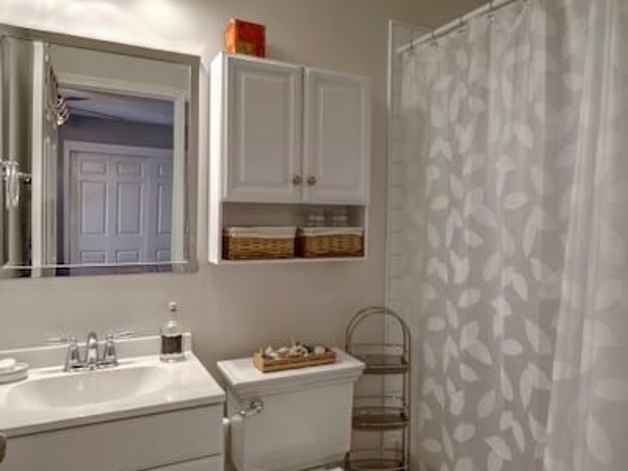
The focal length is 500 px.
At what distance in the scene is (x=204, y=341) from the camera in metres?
1.89

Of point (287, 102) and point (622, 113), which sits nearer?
point (622, 113)

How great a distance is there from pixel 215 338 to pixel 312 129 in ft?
2.84

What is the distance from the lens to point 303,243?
1940mm

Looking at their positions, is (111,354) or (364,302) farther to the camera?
(364,302)

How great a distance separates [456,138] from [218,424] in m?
1.30

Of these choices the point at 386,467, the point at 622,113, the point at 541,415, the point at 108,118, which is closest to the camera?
the point at 622,113

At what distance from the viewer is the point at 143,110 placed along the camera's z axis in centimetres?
182

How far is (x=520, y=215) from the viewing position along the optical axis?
5.20ft

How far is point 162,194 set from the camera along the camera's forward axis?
183 centimetres

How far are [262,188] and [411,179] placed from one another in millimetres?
695

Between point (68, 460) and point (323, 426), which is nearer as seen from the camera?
point (68, 460)

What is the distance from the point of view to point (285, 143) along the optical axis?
1856 mm

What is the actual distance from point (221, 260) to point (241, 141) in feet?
1.38

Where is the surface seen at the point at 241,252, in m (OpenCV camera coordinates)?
(-0.25, 0.06, 1.80)

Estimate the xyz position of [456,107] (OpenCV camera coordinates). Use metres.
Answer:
(0.53, -0.47, 1.90)

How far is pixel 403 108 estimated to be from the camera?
2.24 metres

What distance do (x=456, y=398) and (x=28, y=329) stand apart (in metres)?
1.50

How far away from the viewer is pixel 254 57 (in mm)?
1839

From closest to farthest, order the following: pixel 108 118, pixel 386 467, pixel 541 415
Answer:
pixel 541 415 → pixel 108 118 → pixel 386 467

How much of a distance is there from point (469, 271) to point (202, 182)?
3.37ft

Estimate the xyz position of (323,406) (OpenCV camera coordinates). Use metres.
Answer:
(0.03, 0.62, 1.78)

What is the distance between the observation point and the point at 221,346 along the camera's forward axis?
1920mm
